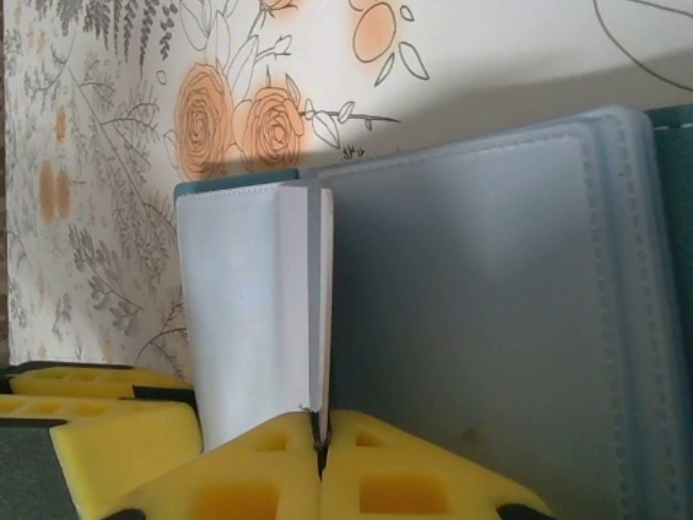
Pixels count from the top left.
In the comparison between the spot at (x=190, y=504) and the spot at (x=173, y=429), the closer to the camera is the spot at (x=190, y=504).
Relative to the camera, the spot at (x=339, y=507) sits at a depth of 6.4 centimeters.
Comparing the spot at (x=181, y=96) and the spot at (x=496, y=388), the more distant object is the spot at (x=181, y=96).
